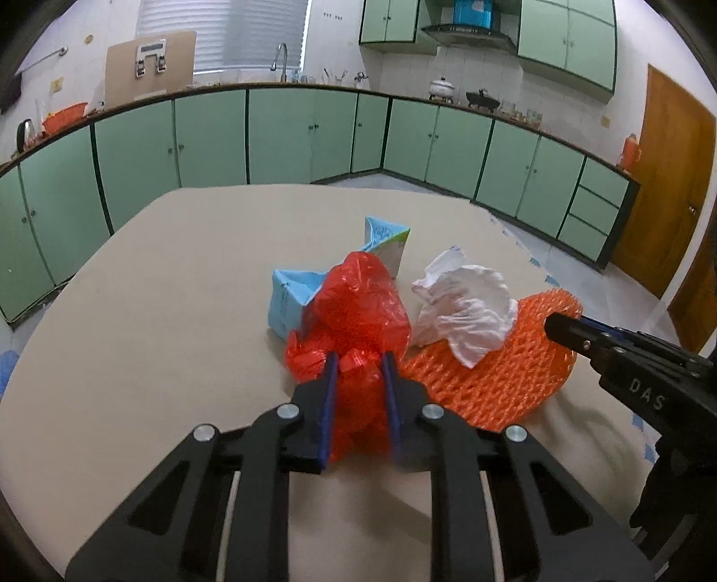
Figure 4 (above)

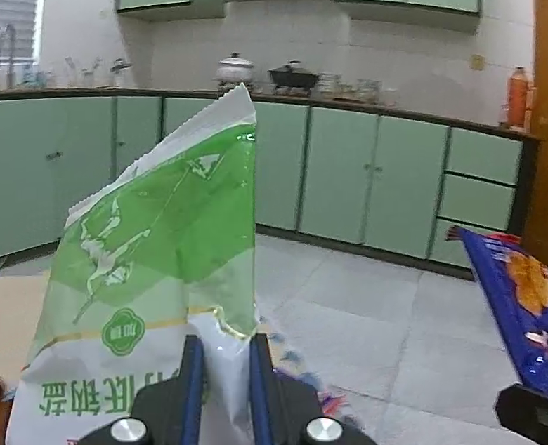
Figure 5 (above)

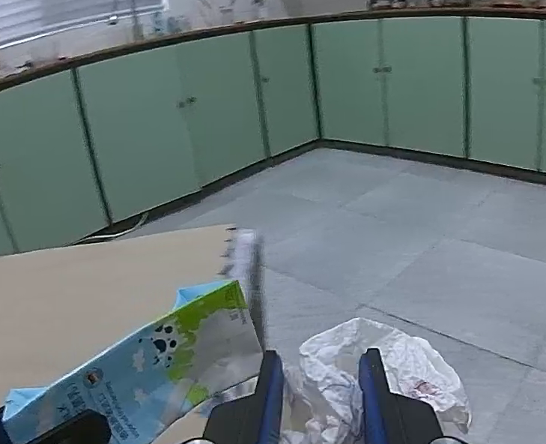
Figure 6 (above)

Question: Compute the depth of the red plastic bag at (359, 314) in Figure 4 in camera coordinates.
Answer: 12.2 cm

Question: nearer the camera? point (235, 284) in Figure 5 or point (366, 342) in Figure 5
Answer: Point (235, 284) in Figure 5

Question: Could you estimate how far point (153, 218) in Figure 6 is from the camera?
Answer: 209.1 cm

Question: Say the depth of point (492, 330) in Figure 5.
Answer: 160.2 cm

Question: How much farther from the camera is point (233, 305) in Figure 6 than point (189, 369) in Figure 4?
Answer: 4.6 cm

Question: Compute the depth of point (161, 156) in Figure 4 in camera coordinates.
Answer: 98.2 cm

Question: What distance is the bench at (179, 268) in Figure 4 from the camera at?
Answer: 22.4 cm

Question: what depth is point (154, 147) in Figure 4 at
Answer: 92.9 cm

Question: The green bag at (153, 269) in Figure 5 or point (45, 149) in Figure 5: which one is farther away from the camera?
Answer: Point (45, 149) in Figure 5

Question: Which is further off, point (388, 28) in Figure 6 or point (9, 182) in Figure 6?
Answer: Point (388, 28) in Figure 6

